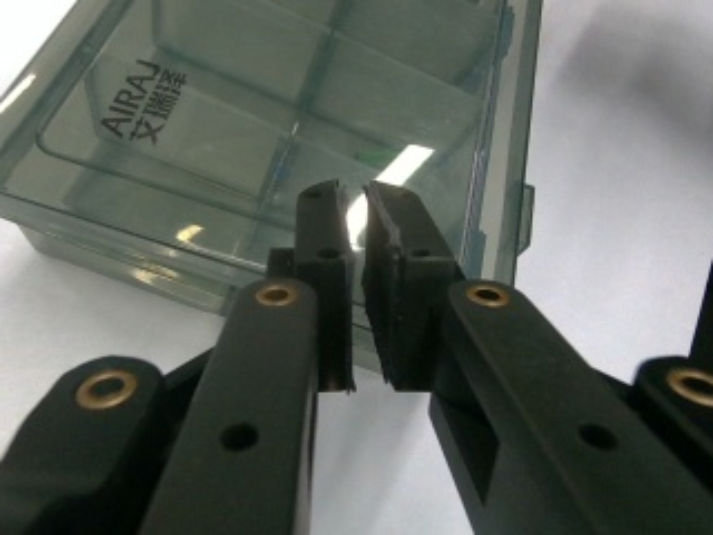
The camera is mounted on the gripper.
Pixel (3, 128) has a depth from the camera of 11.0 centimeters.
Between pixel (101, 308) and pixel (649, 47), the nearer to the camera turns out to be pixel (101, 308).
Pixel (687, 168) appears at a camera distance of 27.7 centimeters.
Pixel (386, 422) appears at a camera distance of 16.5 centimeters.
